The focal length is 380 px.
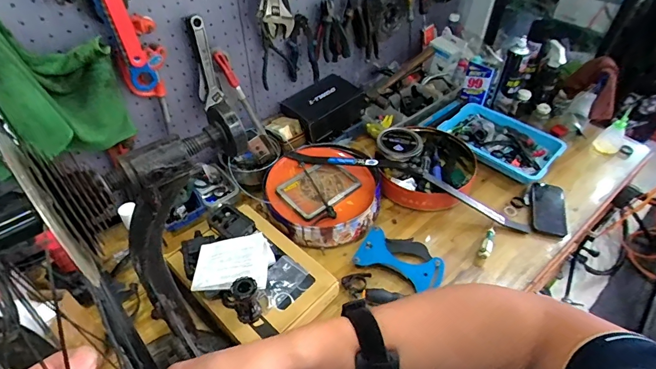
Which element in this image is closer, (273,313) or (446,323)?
(446,323)

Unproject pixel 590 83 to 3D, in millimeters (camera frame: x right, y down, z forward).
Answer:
(837, -323, 1227)

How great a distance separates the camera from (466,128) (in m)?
1.234

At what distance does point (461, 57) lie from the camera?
1.315m

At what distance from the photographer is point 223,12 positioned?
0.861 metres

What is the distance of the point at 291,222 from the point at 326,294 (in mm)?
189

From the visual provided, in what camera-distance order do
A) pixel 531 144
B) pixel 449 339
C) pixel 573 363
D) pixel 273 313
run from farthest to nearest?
1. pixel 531 144
2. pixel 273 313
3. pixel 449 339
4. pixel 573 363

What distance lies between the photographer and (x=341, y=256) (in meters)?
0.910

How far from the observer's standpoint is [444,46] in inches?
52.94

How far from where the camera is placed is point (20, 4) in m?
0.636

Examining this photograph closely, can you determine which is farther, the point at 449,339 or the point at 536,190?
the point at 536,190

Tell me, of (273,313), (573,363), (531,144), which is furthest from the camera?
(531,144)

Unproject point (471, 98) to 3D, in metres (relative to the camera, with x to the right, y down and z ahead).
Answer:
(0.478, -0.286, 1.276)

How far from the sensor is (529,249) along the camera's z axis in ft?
3.154

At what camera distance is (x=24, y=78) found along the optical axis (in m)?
0.625

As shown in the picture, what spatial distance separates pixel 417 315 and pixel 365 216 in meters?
0.584

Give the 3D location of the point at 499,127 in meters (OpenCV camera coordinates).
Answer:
(0.556, -0.186, 1.245)

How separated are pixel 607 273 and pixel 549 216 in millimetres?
1213

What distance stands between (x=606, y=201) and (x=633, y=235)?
47.15 inches

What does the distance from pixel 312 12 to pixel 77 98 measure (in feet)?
1.934

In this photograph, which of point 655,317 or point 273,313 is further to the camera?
point 655,317

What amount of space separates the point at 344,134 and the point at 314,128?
9.2cm

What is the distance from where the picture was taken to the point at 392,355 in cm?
30.9
